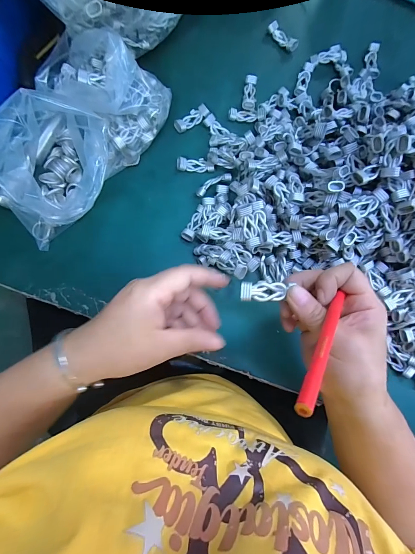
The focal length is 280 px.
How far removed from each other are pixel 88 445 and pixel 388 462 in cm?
22.7

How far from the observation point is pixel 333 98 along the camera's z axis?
342 millimetres

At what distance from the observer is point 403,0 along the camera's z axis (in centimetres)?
39.8

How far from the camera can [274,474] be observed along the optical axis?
196mm

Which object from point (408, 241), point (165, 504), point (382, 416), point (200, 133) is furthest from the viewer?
point (200, 133)

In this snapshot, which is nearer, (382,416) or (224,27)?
(382,416)

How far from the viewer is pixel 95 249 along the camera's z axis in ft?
1.06

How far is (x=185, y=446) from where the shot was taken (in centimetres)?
19.2

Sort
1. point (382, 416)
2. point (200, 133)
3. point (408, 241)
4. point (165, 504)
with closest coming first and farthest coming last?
point (165, 504)
point (382, 416)
point (408, 241)
point (200, 133)

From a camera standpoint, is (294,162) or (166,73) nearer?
(294,162)

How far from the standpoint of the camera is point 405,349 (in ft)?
1.01

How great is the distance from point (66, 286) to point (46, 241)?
0.05 metres

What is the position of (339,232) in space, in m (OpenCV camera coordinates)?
(0.134, -0.045, 0.284)

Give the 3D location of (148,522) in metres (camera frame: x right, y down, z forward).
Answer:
(-0.030, 0.125, 0.143)

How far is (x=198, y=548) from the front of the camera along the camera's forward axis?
5.85 inches

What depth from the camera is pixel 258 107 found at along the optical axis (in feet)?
1.13

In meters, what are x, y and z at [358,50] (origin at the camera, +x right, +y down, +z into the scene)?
(0.203, -0.305, 0.377)

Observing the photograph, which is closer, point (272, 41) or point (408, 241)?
point (408, 241)

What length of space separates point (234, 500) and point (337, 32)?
54.8 cm

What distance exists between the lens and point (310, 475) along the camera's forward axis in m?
0.20

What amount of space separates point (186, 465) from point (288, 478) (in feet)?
0.24

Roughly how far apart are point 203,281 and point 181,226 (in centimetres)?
11.3

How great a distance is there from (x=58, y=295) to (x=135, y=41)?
29.5 cm
